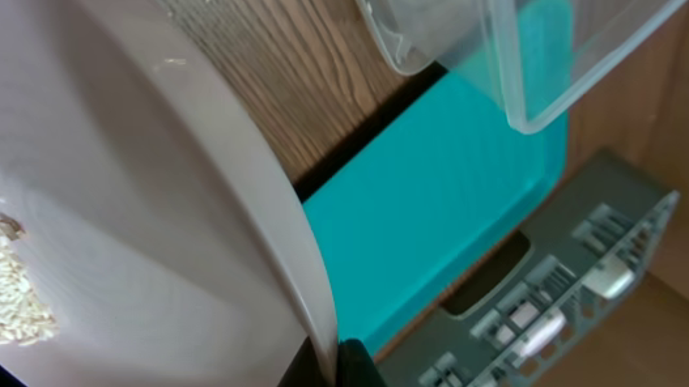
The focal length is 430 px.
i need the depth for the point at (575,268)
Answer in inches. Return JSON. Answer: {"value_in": 21.8}
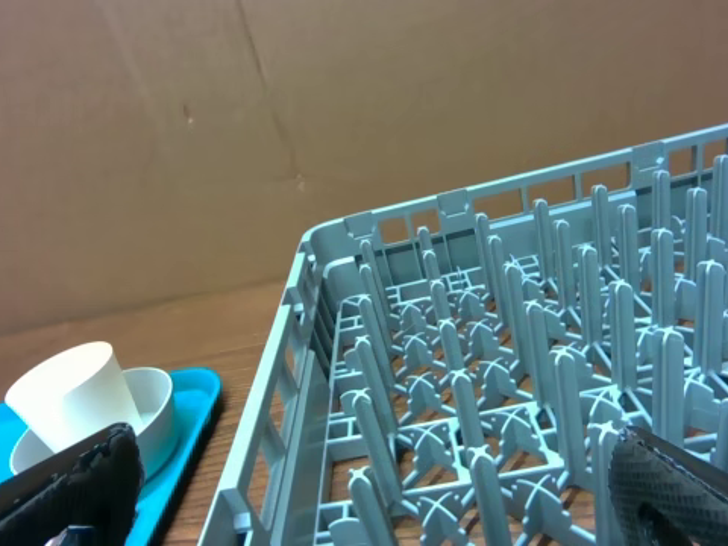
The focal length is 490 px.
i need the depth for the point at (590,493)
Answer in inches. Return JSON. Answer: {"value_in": 10.4}
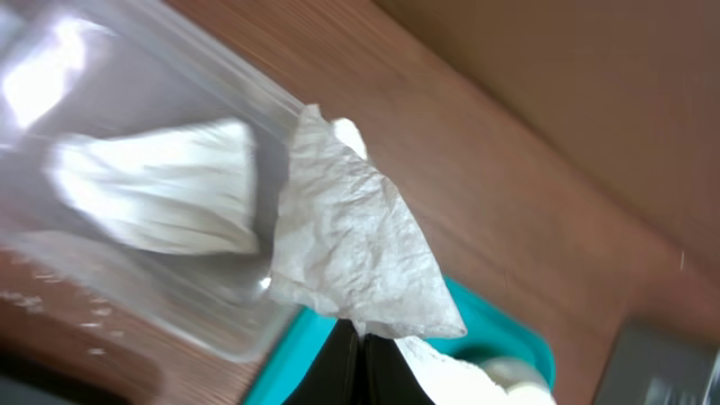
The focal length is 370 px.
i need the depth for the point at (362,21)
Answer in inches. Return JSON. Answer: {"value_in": 15.6}
